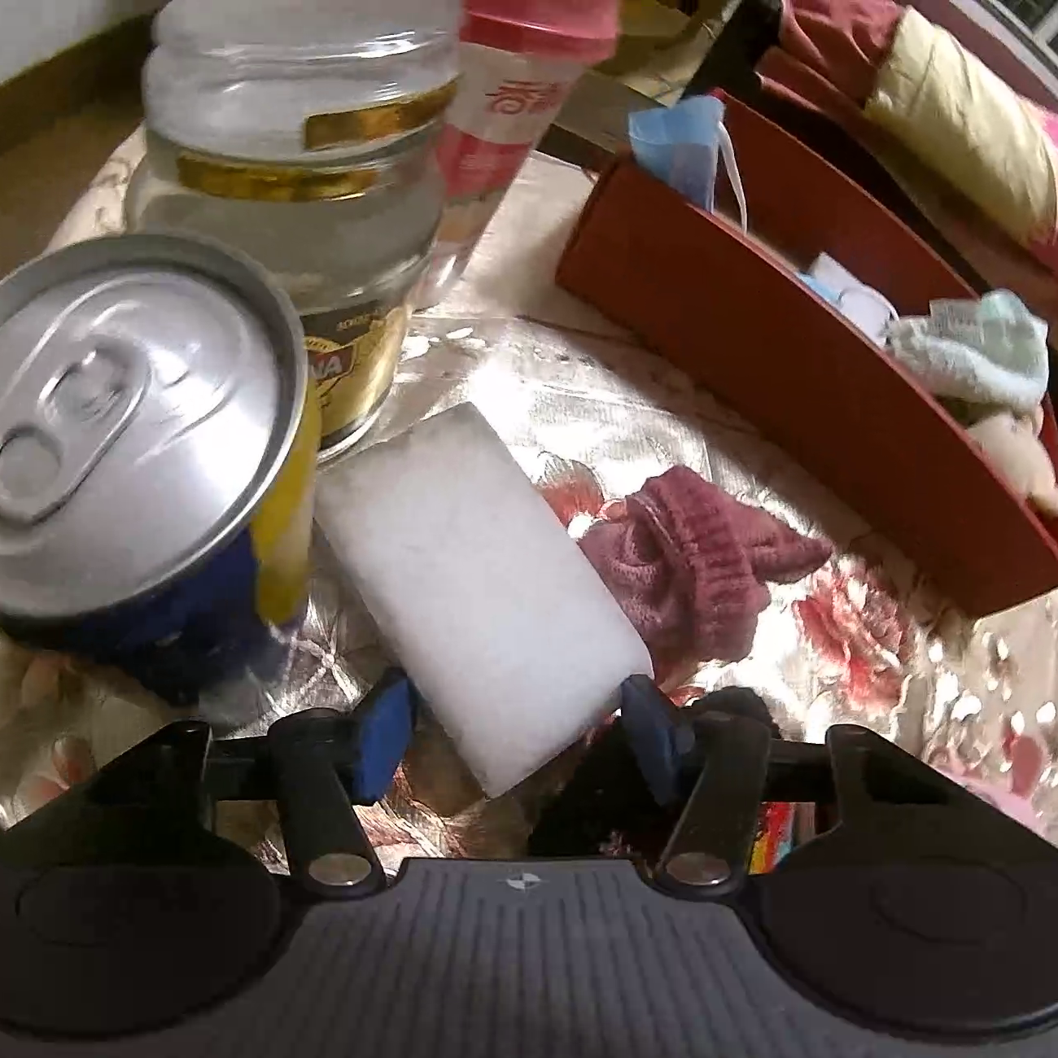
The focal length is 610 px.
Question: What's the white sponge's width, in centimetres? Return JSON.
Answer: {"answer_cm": 5.5}

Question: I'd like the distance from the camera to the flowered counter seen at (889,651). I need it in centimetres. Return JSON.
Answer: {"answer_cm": 23.0}

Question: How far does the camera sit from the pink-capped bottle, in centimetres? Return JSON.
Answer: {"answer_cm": 12.7}

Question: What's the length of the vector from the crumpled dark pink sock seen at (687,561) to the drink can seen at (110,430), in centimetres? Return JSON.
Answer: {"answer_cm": 14.3}

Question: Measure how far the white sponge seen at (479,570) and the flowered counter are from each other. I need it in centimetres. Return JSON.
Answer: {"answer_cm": 19.3}

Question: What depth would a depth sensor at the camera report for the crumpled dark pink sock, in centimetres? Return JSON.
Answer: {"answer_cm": 16.4}

